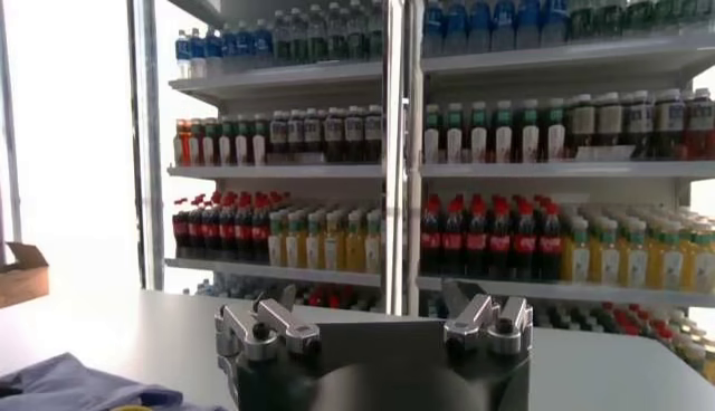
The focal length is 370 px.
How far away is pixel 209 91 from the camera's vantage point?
4.881 ft

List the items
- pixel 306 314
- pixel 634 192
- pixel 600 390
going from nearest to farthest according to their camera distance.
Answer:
pixel 600 390 → pixel 306 314 → pixel 634 192

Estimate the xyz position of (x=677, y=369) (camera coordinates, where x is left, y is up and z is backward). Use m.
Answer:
(-0.434, -0.218, -0.506)

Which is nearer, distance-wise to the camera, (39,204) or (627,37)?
(627,37)

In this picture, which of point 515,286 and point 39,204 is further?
point 39,204

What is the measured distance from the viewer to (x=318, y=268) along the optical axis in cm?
129.1

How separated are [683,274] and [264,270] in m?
1.264

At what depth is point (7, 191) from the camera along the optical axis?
263.3 cm

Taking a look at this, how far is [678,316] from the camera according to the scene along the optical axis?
46.13 inches

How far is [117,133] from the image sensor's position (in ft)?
7.595

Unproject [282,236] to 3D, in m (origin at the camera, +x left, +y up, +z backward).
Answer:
(0.284, -0.093, -1.325)

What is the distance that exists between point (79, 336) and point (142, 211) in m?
0.877

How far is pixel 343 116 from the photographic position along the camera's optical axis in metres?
1.284

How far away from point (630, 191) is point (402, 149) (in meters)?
0.882

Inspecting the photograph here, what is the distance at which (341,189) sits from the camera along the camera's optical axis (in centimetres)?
159.9

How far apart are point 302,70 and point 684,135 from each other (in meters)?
1.166

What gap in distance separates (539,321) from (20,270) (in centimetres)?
301.4

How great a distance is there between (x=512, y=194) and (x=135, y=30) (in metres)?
1.513

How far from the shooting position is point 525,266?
110.7cm

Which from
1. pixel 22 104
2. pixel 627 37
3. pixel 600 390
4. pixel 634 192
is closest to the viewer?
pixel 600 390

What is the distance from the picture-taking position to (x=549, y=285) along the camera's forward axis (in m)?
1.067

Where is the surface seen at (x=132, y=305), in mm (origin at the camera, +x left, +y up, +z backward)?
(469, -195, -754)

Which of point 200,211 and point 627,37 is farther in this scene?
point 200,211
